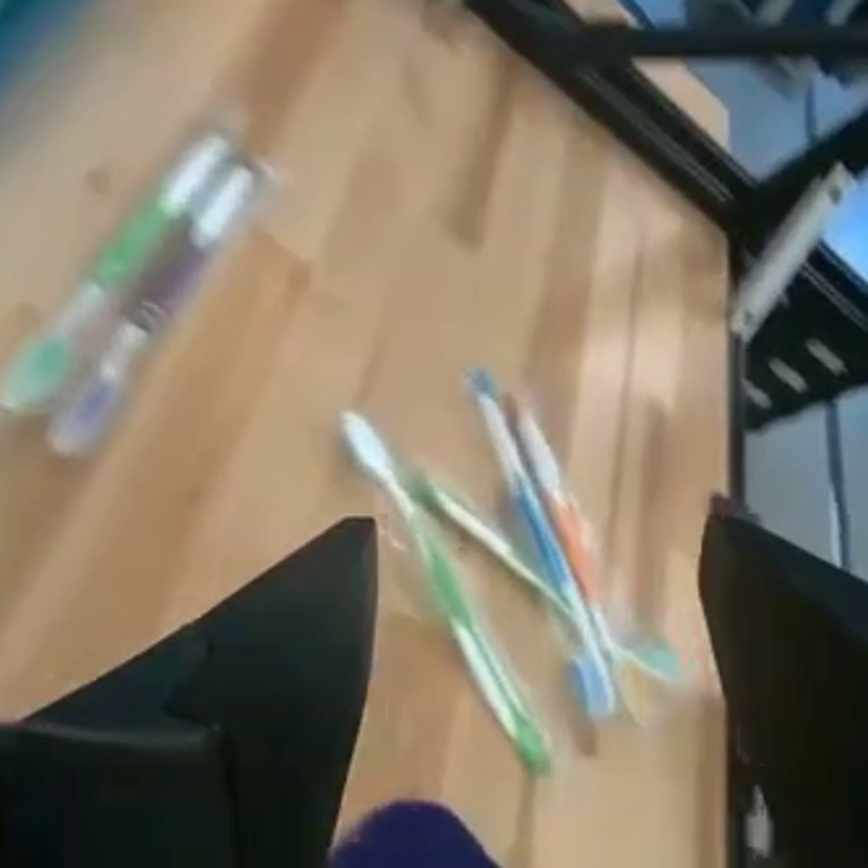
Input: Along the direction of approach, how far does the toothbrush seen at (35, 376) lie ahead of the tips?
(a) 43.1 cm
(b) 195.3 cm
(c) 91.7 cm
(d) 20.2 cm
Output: (d) 20.2 cm
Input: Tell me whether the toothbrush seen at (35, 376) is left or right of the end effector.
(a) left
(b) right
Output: (a) left
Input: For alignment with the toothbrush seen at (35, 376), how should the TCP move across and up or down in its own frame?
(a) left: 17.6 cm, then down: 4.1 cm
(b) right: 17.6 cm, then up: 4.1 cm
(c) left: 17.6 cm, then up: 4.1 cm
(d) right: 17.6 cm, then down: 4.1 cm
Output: (a) left: 17.6 cm, then down: 4.1 cm
